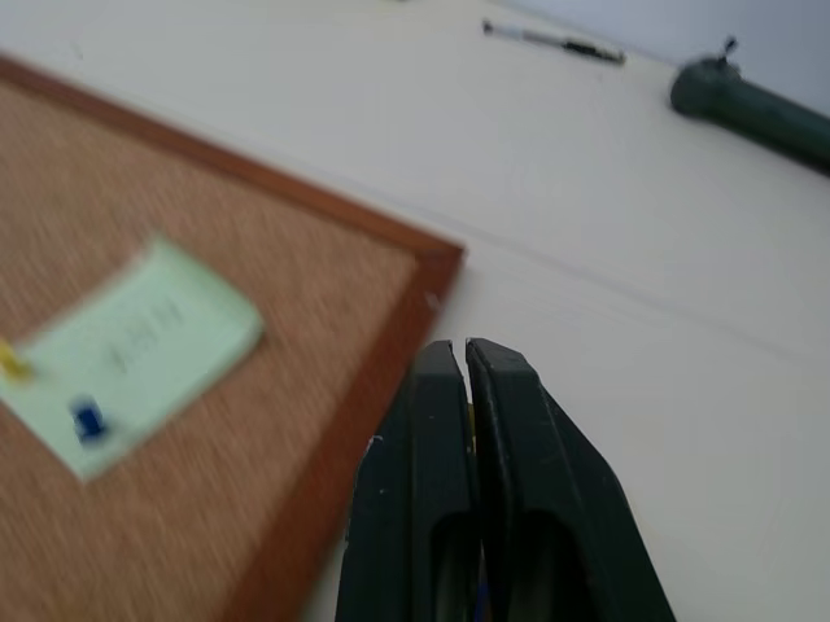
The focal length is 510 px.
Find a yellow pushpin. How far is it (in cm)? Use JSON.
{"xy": [18, 369], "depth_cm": 15.9}
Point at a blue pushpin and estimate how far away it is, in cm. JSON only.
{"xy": [91, 428], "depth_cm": 15.1}
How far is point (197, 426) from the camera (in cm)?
15.9
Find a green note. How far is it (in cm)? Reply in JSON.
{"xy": [165, 329], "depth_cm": 18.0}
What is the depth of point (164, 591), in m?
0.128
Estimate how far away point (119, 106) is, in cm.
26.8
